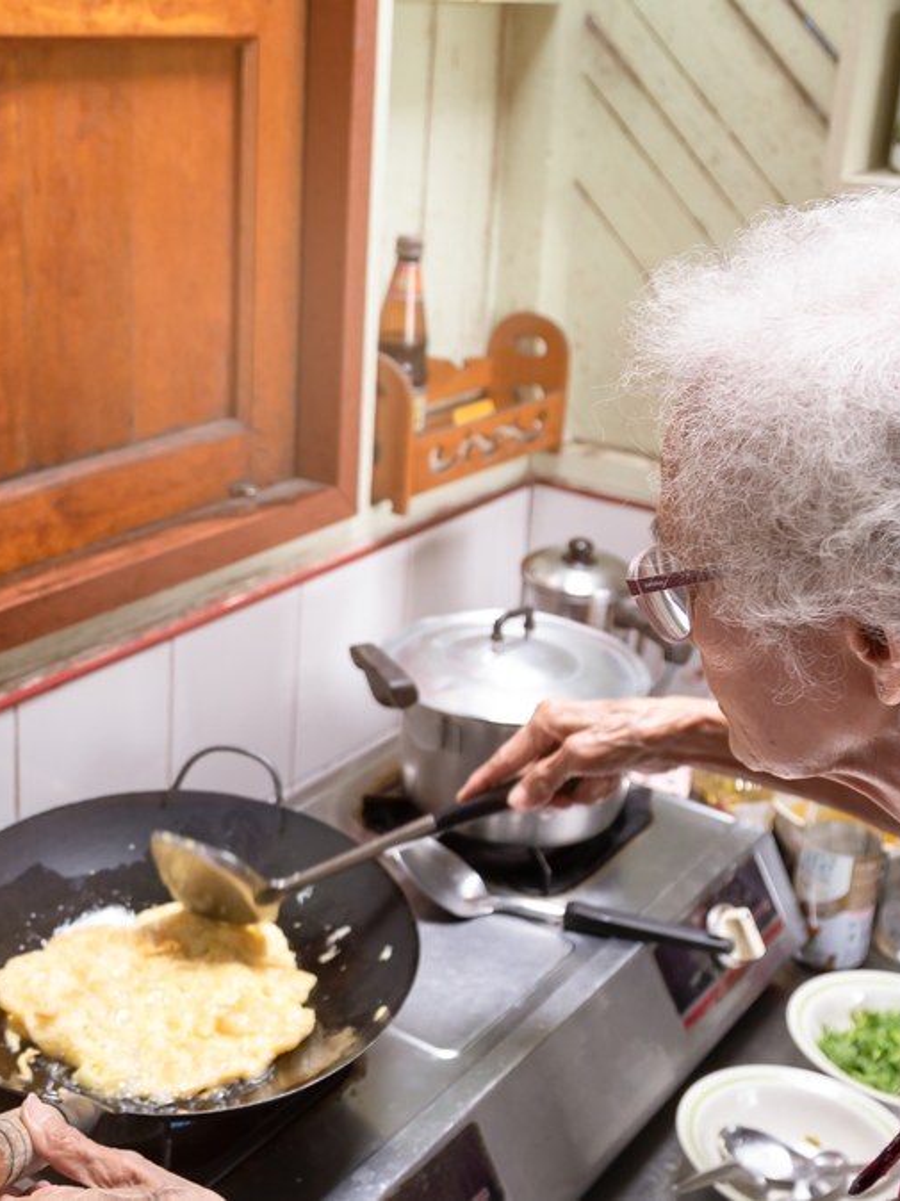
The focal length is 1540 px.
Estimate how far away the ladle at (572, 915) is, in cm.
150.0
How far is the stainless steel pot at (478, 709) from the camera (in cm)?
163.4
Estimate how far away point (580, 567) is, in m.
1.988
